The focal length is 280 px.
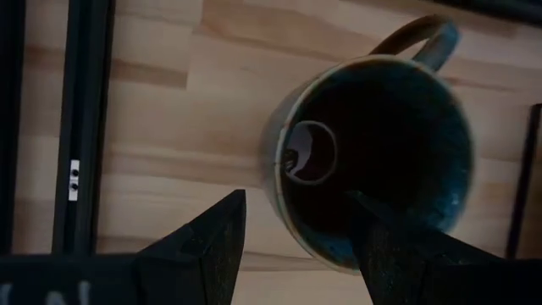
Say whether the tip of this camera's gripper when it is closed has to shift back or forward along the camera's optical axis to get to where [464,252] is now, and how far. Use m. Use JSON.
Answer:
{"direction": "back", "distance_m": 0.050}

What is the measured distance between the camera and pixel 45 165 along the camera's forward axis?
0.196m

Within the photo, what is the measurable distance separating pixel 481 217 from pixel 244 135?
251 millimetres

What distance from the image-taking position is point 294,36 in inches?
8.72

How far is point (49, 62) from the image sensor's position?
19.1 cm

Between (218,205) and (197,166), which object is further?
(197,166)

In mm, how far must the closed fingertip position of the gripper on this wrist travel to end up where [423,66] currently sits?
80

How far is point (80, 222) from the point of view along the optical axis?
0.614 feet

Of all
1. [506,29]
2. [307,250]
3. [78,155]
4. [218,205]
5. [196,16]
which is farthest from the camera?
[506,29]

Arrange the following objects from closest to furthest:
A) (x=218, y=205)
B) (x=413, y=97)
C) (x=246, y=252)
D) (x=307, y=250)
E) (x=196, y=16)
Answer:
1. (x=218, y=205)
2. (x=307, y=250)
3. (x=413, y=97)
4. (x=196, y=16)
5. (x=246, y=252)

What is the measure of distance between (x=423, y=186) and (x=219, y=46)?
6.77 inches

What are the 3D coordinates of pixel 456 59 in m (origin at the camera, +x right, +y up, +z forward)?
(0.170, 0.089, 0.251)

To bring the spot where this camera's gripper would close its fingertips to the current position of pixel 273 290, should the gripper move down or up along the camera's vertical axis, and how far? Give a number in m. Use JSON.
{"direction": "down", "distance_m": 0.099}

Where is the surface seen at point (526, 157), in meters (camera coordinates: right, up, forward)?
(0.257, -0.002, 0.276)

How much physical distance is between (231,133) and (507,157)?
0.274 m

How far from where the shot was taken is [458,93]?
255 millimetres

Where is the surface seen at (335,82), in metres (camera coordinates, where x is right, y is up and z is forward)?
(0.030, 0.035, 0.132)

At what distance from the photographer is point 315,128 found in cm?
23.1

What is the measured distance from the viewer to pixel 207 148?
21.7 cm

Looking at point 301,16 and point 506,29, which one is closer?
point 301,16

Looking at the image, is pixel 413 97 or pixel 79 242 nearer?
pixel 413 97

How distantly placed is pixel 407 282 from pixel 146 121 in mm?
199

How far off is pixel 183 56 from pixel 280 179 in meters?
0.150

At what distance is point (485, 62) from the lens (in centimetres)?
25.7

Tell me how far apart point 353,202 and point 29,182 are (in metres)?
0.227

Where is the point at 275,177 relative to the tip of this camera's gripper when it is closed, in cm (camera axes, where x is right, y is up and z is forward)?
(-0.9, 1.0, -0.2)

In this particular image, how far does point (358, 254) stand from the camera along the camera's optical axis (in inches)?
3.59
